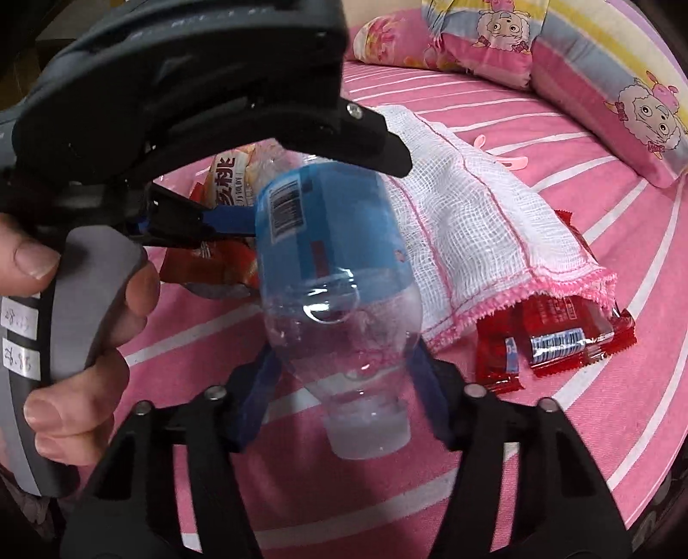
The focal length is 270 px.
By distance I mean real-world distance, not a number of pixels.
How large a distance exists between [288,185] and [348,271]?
0.041m

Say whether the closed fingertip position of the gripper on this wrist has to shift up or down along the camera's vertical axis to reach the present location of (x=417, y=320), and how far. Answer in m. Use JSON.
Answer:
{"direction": "up", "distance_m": 0.020}

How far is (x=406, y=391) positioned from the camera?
0.111 m

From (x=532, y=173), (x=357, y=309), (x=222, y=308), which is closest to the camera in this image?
(x=357, y=309)

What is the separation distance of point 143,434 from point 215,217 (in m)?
0.116

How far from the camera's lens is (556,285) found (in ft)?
0.274

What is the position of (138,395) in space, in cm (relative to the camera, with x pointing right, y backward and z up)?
(-14.5, -12.9, -8.3)

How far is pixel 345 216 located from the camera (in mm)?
87

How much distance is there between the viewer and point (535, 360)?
90 mm

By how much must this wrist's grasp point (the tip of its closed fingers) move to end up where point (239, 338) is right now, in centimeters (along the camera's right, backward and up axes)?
(-6.5, -1.8, -0.1)

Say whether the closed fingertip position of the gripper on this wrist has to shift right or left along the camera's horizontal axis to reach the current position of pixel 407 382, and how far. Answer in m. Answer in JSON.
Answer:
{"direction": "right", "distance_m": 0.028}

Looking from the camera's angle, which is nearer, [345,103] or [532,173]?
[345,103]

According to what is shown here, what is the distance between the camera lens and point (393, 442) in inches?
3.07

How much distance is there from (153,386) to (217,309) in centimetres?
7.5

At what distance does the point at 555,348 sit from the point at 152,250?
33.4cm

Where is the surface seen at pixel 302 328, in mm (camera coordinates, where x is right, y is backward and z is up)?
(-14, -83, -17)

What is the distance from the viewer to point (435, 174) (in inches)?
5.20

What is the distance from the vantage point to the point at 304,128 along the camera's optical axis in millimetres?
59

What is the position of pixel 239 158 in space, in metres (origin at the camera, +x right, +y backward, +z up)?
(-0.078, -0.171, 0.088)

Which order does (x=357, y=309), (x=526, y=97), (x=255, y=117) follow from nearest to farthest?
(x=255, y=117)
(x=357, y=309)
(x=526, y=97)

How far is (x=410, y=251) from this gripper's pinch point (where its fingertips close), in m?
0.058

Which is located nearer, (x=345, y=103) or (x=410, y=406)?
(x=345, y=103)

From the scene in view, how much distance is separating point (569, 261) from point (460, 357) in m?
0.071

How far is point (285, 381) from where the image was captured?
12.7cm

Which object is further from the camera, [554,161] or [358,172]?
[554,161]

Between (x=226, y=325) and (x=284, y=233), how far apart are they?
98 millimetres

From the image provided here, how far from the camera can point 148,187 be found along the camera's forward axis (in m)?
0.089
